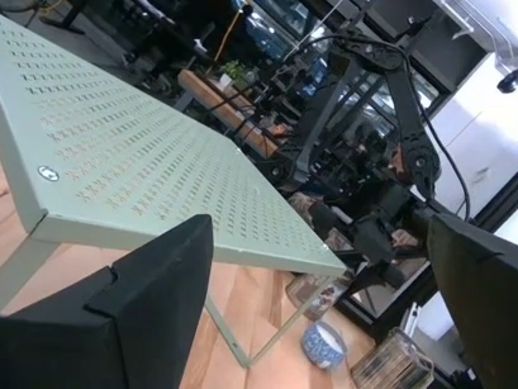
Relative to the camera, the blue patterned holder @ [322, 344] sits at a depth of 58.0 cm.
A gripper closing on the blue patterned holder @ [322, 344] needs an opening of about 6.7 cm.
